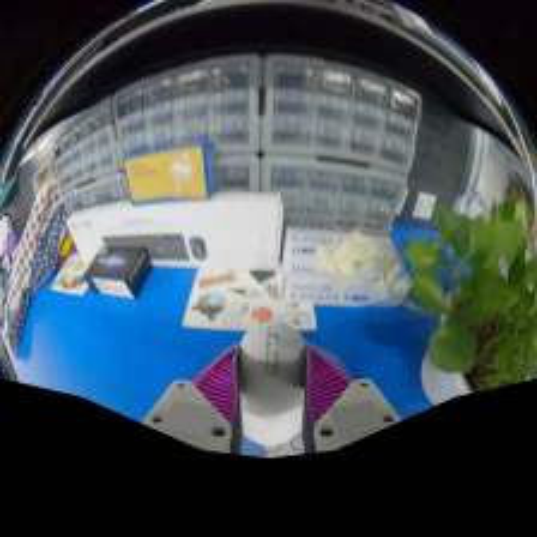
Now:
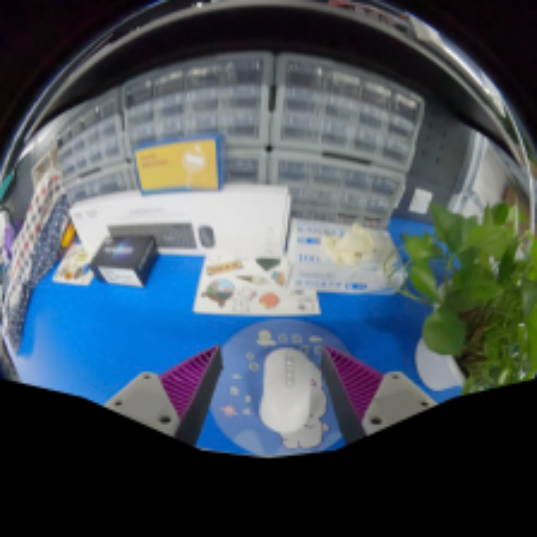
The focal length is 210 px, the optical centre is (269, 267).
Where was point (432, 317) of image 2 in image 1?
[439, 331]
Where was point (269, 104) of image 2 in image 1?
[258, 108]
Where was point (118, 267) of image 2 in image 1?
[110, 278]
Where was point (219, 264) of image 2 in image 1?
[212, 277]
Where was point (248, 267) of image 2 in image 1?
[241, 279]
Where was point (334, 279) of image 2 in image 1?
[332, 291]
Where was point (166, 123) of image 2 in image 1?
[156, 132]
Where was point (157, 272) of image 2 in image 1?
[149, 283]
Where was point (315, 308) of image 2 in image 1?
[311, 322]
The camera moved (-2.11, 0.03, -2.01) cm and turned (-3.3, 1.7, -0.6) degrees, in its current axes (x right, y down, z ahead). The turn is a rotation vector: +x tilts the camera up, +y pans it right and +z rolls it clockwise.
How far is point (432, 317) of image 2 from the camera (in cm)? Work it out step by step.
Same point in image 1: (439, 331)
Lens distortion: too large to triangulate
Estimated depth ≈ 16.1 cm
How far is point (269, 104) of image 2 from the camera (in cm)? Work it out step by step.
Same point in image 1: (258, 108)
Lens distortion: too large to triangulate
Estimated depth ≈ 25.6 cm
